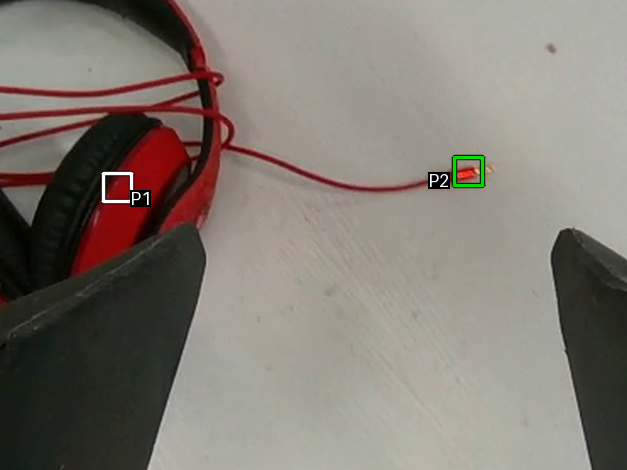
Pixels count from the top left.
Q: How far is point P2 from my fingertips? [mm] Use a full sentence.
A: From the end effector fingertips to point P2 it is 240 millimeters.
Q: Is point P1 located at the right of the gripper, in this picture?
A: No
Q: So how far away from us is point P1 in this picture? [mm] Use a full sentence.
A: Point P1 appears at a camera distance of 261 millimeters.
